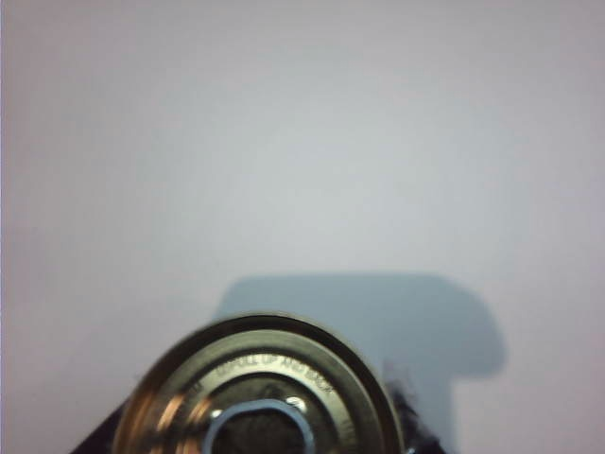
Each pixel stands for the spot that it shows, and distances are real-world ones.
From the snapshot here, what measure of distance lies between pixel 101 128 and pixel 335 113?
0.09m

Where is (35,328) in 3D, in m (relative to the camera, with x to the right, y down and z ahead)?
(-0.086, 0.033, 0.137)

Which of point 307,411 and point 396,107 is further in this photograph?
point 396,107

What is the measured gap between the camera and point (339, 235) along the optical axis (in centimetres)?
13.6

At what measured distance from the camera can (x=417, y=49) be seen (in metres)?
0.16

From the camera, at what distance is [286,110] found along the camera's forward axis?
15.5cm

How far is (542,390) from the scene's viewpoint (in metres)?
0.12

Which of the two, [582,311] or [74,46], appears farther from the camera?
[74,46]

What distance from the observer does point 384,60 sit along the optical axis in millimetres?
158

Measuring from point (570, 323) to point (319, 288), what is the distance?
0.232ft

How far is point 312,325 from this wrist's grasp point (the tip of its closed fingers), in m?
0.02

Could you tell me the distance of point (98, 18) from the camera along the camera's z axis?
0.596 feet

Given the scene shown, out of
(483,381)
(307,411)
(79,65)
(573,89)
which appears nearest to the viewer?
(307,411)

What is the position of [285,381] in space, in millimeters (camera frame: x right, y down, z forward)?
(-5, 31, 87)

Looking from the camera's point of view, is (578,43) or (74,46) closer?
(578,43)

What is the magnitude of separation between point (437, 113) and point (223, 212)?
3.16 inches

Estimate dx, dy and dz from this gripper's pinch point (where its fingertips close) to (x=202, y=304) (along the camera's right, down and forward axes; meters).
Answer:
(-0.024, -0.013, 0.038)

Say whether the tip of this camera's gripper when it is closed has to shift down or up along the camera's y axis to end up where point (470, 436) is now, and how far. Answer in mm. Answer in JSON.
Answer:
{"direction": "down", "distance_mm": 18}

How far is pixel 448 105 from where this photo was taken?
14.9 cm

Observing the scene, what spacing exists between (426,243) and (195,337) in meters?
0.08

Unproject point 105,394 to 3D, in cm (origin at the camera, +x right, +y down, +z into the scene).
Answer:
(-6.0, 5.0, 12.7)

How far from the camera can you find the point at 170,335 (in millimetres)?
131

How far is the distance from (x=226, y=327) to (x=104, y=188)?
0.290 feet

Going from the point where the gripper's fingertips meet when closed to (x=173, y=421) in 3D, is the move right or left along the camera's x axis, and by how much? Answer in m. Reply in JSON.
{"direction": "left", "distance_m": 0.017}

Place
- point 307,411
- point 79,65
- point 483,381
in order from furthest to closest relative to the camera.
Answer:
point 79,65 > point 483,381 > point 307,411

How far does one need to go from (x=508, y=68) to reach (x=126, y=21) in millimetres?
151

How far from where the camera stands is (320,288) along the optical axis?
0.13 metres
